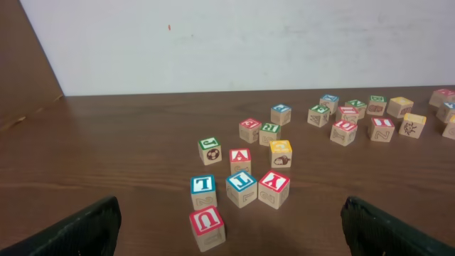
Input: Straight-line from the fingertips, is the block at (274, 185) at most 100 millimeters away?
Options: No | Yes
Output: No
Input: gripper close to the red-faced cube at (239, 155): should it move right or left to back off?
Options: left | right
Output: left
